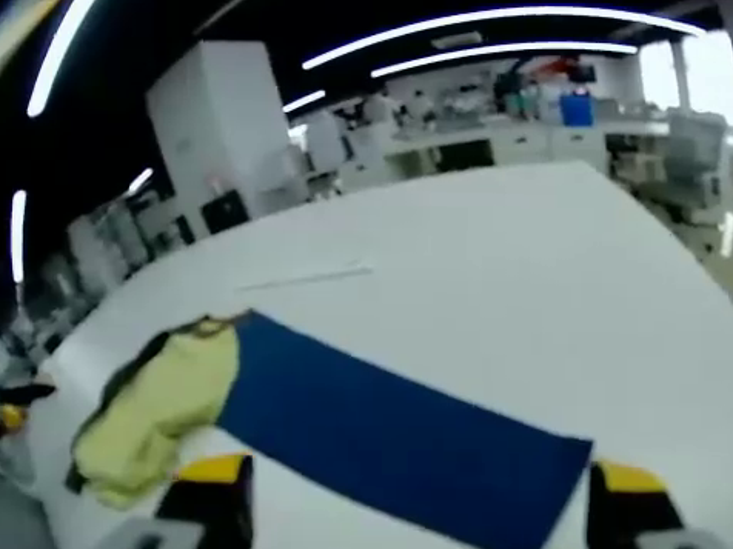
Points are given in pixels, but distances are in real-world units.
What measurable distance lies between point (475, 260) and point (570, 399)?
24.8 cm

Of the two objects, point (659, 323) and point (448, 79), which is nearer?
point (659, 323)

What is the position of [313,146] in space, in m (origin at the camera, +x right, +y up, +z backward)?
(-0.458, 1.051, -2.497)

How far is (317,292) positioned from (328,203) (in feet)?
2.194

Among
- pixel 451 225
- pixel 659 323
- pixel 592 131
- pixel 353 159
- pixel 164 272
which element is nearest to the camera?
pixel 659 323

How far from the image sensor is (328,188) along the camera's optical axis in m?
3.442

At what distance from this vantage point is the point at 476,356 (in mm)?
255

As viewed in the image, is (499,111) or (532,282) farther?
(499,111)

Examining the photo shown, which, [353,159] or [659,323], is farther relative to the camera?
[353,159]

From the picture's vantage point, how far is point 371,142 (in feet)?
7.851

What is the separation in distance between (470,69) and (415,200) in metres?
6.440

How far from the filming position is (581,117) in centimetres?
180.6

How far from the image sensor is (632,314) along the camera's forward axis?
0.732ft

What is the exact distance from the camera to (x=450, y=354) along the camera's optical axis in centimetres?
26.8

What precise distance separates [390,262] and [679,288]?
1.287 feet

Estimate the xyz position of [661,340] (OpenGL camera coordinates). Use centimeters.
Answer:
(24.5, -4.9, -18.3)

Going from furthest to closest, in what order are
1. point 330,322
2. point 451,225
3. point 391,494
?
point 451,225 > point 330,322 > point 391,494

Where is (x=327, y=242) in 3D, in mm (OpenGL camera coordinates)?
(-83, 68, -676)

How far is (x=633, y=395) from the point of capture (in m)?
0.157

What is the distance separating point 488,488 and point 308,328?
11.13 inches

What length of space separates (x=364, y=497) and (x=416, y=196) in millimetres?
737

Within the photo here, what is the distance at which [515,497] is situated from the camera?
0.449 ft

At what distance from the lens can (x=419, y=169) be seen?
2942 millimetres
